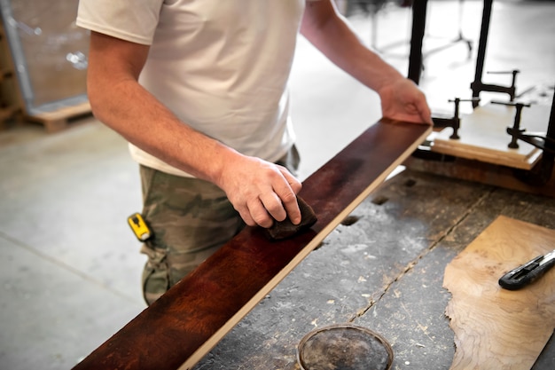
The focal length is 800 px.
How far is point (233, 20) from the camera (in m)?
2.02
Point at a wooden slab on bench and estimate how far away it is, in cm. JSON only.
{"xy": [494, 136], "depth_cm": 238.8}
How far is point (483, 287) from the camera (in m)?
1.90
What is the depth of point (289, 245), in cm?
188.5
